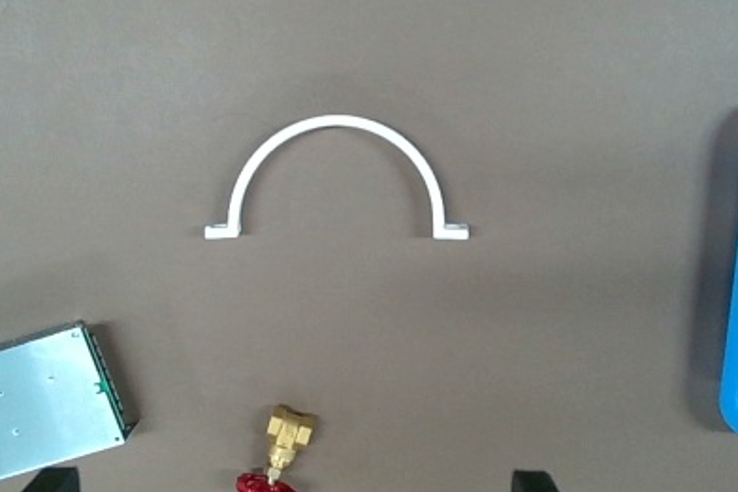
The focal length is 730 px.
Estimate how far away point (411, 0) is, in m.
0.544
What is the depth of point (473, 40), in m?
0.548
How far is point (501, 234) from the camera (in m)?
0.571
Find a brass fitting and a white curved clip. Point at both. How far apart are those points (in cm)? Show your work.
Brass fitting: at (290, 428), depth: about 57.7 cm
White curved clip: at (224, 230), depth: about 54.7 cm
Gap across the image: about 16.3 cm
Depth gap = 57.7 - 54.7 = 3.0 cm
Total distance = sqrt(gap across the image^2 + depth gap^2) = sqrt(16.3^2 + 3.0^2) = 16.6 cm
